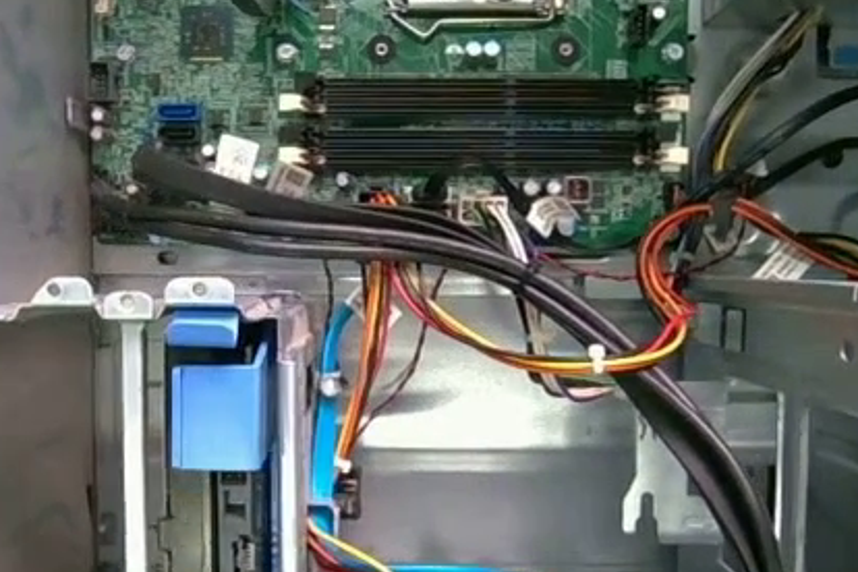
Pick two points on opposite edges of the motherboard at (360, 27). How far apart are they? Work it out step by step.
True size ≈ 24.3 cm
Edges: (94, 27), (687, 27)
Size in the image = 687 − 94 = 593 px
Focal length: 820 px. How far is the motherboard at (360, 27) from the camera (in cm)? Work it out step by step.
Depth = focal length × true size / size in the image = 820 × 24.3 / 593 = 33.6 cm
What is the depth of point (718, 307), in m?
0.31
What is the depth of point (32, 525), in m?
0.29
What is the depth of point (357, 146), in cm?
33.1
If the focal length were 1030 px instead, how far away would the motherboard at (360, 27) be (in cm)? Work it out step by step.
Depth = focal length × true size / size in the image = 1030 × 24.3 / 593 = 42.2 cm
